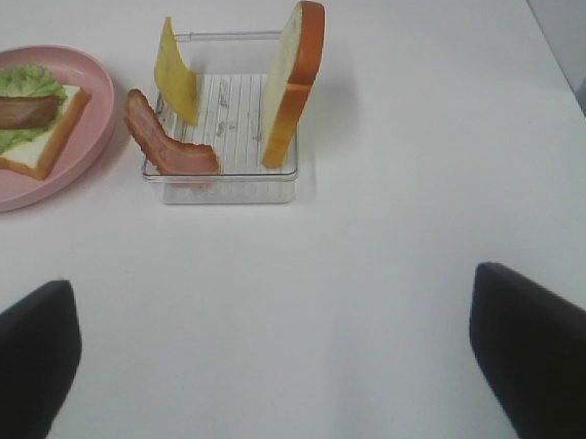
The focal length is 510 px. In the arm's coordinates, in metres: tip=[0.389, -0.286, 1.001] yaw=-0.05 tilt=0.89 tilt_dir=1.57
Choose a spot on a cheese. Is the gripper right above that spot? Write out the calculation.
Cheese: at (176, 81)
Where the gripper would land: (280, 418)
Gap right in the picture ~ -0.098 m
Gap up in the picture ~ 0.309 m
Picture right, in the arm's axes = (cos(yaw), sin(yaw)) = (cos(-0.05), sin(-0.05)) = (0.999, -0.050)
Picture up, in the arm's axes = (-sin(yaw), cos(yaw)) = (0.050, 0.999)
Move = gap right * picture right + gap up * picture up = -0.098 * (0.999, -0.050) + 0.309 * (0.050, 0.999) = (-0.082, 0.314) m
New position = tip + move = (0.389, -0.286) + (-0.082, 0.314) = (0.307, 0.028) m
Length of the move = sqrt((-0.082)**2 + 0.314**2) = 0.325 m
Lined up (within 0.02 m)? 0.325 >= 0.02, so no
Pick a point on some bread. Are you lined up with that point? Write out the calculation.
Bread: at (294, 68)
Where the gripper would land: (280, 418)
Gap right in the picture ~ 0.017 m
Gap up in the picture ~ 0.236 m
Picture right, in the arm's axes = (cos(yaw), sin(yaw)) = (cos(-0.05), sin(-0.05)) = (0.999, -0.050)
Picture up, in the arm's axes = (-sin(yaw), cos(yaw)) = (0.050, 0.999)
Move = gap right * picture right + gap up * picture up = 0.017 * (0.999, -0.050) + 0.236 * (0.050, 0.999) = (0.029, 0.235) m
New position = tip + move = (0.389, -0.286) + (0.029, 0.235) = (0.418, -0.051) m
Length of the move = sqrt(0.029**2 + 0.235**2) = 0.237 m
Lined up (within 0.02 m)? 0.237 >= 0.02, so no
